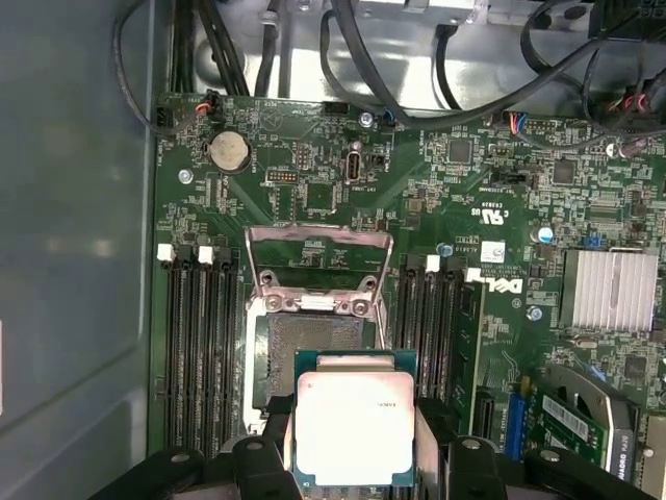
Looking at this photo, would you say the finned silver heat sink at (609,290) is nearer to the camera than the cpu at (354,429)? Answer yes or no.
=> No.
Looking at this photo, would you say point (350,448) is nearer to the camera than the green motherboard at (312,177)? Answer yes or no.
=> Yes.
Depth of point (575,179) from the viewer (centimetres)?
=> 22.5 cm.
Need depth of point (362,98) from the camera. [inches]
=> 8.9 in.
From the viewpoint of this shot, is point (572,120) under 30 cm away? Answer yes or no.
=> Yes.
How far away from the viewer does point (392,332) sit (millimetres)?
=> 227 mm.
